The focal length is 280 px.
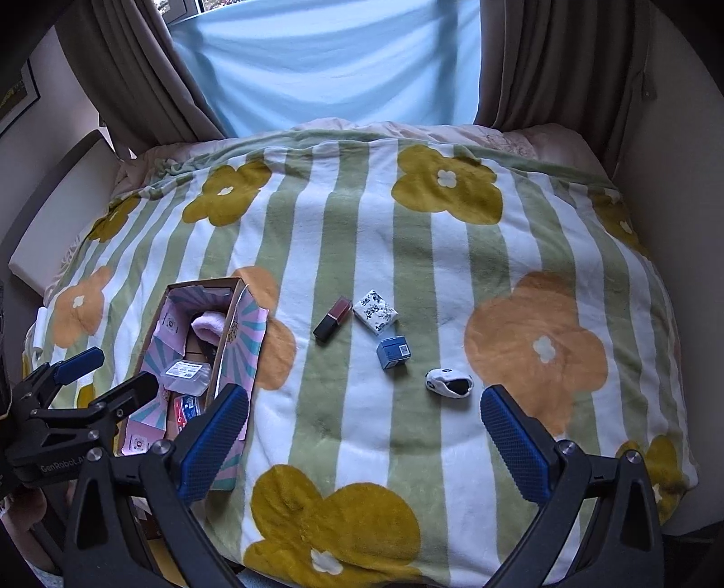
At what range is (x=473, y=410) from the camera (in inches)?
13.67

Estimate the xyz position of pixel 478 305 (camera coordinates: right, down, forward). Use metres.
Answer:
(0.184, -0.007, 0.418)

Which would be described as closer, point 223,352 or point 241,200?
point 223,352

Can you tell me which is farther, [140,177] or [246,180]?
[140,177]

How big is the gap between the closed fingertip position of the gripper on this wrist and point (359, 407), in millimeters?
261

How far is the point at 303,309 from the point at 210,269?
0.230m

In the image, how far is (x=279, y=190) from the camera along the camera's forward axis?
1.819 feet

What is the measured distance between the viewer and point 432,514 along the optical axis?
0.254 m

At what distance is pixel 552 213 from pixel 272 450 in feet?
2.053

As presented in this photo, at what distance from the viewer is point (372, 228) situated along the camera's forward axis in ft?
1.577

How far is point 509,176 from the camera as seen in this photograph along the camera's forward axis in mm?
496

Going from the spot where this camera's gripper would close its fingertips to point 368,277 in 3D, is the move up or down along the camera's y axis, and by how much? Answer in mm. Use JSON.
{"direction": "up", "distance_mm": 89}

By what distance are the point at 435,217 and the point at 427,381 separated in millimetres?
281

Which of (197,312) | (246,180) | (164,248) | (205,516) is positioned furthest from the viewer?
(246,180)

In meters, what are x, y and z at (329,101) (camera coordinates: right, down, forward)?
(-0.115, -0.735, 0.780)

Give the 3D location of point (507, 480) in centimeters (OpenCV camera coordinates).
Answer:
(18.2, 21.4, 26.7)

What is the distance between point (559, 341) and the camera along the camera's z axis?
14.44 inches

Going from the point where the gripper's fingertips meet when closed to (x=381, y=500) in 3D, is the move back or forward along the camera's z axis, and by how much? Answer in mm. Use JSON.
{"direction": "forward", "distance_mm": 149}

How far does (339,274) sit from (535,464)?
0.430m

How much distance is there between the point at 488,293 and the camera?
0.421m

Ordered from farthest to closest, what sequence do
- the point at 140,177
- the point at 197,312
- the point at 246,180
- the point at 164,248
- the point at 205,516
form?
the point at 140,177, the point at 246,180, the point at 164,248, the point at 197,312, the point at 205,516

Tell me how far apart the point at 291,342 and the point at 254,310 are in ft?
0.254

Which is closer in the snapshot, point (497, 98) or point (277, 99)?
point (497, 98)

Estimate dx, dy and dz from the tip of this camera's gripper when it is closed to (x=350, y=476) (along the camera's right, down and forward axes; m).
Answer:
(-0.017, 0.175, 0.179)

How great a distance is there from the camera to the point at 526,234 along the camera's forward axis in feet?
1.386

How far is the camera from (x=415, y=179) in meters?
0.522

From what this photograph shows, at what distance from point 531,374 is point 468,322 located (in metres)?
0.130
